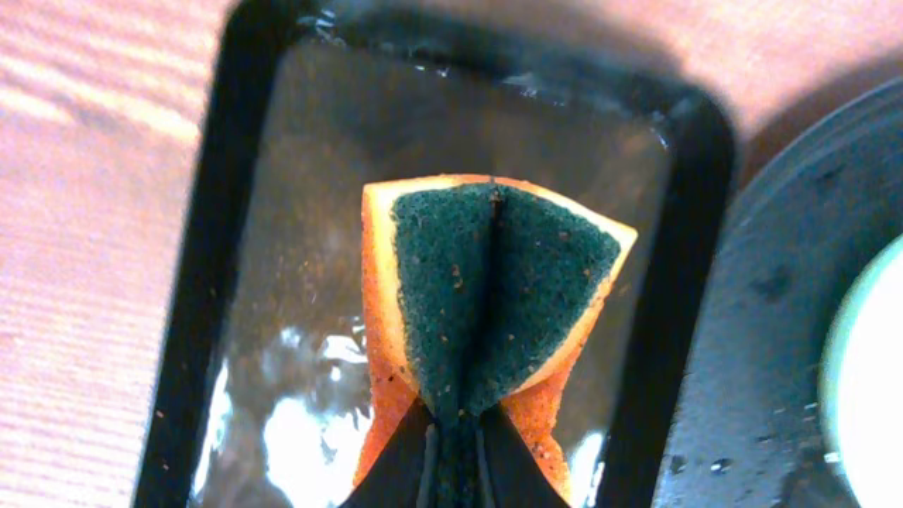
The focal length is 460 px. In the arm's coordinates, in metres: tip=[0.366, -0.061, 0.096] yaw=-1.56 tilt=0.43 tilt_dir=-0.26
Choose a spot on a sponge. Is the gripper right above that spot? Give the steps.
Sponge: at (486, 295)
Spot straight below the gripper: (450, 417)
Offset right in the image ≈ 0.005 m
Offset up in the image ≈ 0.027 m
Image right, in the arm's axes = (cos(yaw), sin(yaw)) = (cos(-1.56), sin(-1.56)) = (0.011, -1.000)
Image up, in the arm's axes = (-sin(yaw), cos(yaw)) = (1.000, 0.011)
Move = offset right * image right + offset up * image up = 0.005 * (0.011, -1.000) + 0.027 * (1.000, 0.011) = (0.027, -0.005) m
Goal = tip + move = (0.366, -0.061) + (0.027, -0.005) = (0.393, -0.066) m
Distance to move = sqrt(0.027^2 + (-0.005)^2) = 0.027 m
Lined up (within 0.02 m)? 0.027 >= 0.02, so no
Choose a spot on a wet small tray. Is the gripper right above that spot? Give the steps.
Wet small tray: at (212, 282)
Spot straight below the gripper: (450, 417)
Offset right in the image ≈ -0.081 m
Offset up in the image ≈ 0.019 m
Image right, in the arm's axes = (cos(yaw), sin(yaw)) = (cos(-1.56), sin(-1.56)) = (0.011, -1.000)
Image up, in the arm's axes = (-sin(yaw), cos(yaw)) = (1.000, 0.011)
Move = offset right * image right + offset up * image up = -0.081 * (0.011, -1.000) + 0.019 * (1.000, 0.011) = (0.018, 0.081) m
Goal = tip + move = (0.366, -0.061) + (0.018, 0.081) = (0.384, 0.020) m
Distance to move = sqrt(0.018^2 + 0.081^2) = 0.083 m
Lined up (within 0.02 m)? 0.083 >= 0.02, so no
